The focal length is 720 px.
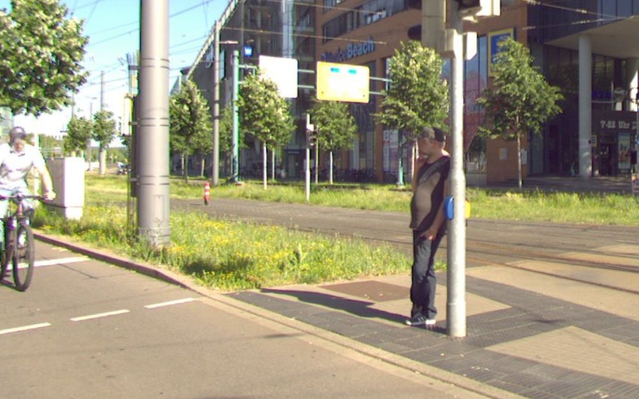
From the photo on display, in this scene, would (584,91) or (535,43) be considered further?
(535,43)

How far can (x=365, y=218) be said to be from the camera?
23153 mm

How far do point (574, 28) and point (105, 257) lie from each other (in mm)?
40386

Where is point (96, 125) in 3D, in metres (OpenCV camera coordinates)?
(-18.94, -6.43, 66.51)

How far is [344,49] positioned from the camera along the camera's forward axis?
6906 centimetres

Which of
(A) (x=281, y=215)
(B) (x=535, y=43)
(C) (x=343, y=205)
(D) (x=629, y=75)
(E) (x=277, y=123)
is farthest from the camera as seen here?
(D) (x=629, y=75)

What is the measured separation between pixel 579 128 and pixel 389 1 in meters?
21.7

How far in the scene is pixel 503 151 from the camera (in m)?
47.5

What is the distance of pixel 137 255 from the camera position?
11.1 metres

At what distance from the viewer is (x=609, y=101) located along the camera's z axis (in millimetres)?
49037

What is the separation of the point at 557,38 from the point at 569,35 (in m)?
1.67

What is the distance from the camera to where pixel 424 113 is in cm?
2780

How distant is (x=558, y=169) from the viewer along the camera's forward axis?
5070 centimetres

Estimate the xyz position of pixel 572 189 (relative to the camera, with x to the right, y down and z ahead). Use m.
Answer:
(15.20, -0.52, 41.84)

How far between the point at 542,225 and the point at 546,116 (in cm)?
1976

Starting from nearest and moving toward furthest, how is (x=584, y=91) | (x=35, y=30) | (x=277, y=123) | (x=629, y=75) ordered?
(x=35, y=30) → (x=277, y=123) → (x=584, y=91) → (x=629, y=75)

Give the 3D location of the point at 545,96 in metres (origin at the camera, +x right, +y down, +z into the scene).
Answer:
(12.04, -5.30, 36.98)

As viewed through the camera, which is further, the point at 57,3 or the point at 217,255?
the point at 57,3

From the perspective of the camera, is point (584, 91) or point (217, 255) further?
point (584, 91)

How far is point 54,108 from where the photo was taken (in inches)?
827

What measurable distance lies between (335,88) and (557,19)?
1626 cm

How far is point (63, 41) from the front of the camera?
20901 mm

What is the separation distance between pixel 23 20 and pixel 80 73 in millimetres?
2243
